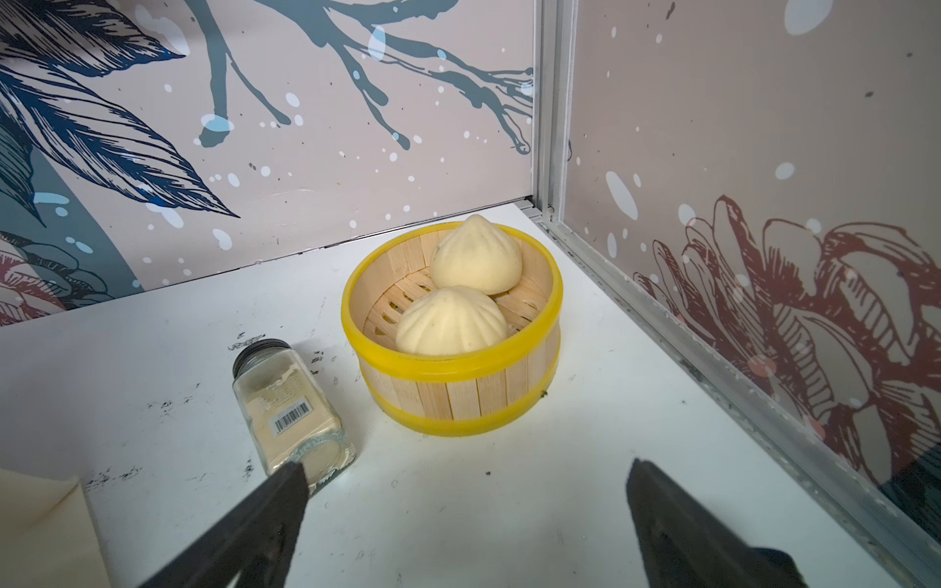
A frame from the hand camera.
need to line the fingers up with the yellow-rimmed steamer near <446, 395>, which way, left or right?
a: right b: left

b

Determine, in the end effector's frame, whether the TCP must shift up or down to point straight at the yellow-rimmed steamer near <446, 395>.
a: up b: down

b

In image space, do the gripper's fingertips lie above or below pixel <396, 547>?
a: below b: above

b

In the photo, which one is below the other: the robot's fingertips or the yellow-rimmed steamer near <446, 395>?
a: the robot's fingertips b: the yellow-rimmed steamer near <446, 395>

a

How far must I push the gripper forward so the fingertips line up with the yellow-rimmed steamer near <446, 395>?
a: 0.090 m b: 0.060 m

a

